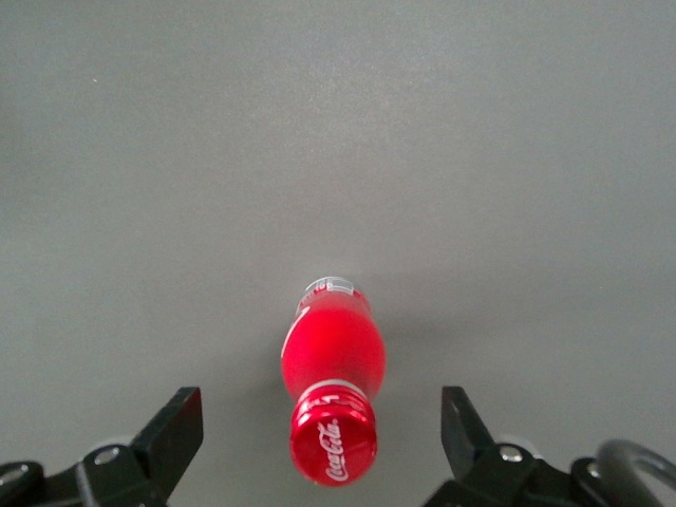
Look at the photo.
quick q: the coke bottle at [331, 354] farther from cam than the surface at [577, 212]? no
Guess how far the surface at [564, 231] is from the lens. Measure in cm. I'd estimate 30.6cm.
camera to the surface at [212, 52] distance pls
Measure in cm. 28.4cm.
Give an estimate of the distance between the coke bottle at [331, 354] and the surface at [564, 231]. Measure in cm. About 23.0cm.
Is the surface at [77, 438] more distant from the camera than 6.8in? yes
